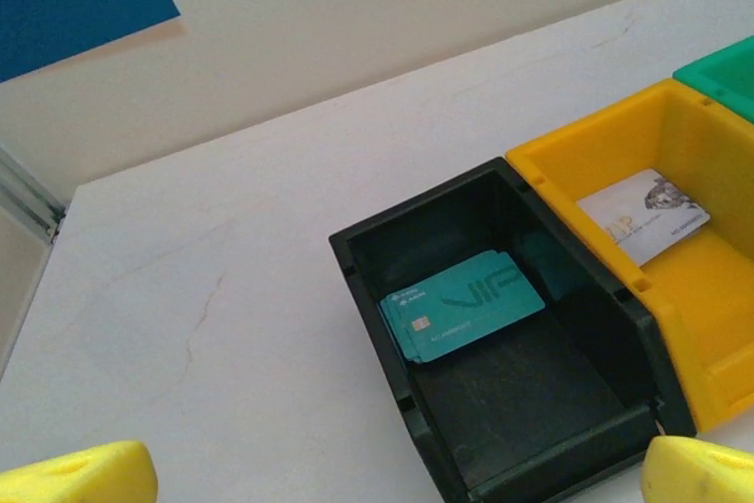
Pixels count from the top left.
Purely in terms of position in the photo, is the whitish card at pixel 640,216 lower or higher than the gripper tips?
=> Higher.
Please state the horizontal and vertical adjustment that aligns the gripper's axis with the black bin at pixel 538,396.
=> Right by 8.4 centimetres, down by 11.0 centimetres.
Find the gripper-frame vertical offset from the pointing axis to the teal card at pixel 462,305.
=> Down by 8.1 centimetres.
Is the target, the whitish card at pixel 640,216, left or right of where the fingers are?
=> Right.
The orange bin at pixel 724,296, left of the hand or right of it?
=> Right.
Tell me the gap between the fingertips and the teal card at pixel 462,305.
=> 23.4 centimetres.
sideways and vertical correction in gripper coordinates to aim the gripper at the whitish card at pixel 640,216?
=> Right by 16.4 centimetres, down by 2.9 centimetres.
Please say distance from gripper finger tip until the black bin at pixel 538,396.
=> 21.0 centimetres.
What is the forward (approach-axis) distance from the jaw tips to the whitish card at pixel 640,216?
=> 24.4 centimetres.
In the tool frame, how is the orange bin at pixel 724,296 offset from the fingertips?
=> Right by 19.7 centimetres, down by 6.1 centimetres, forward by 18.8 centimetres.
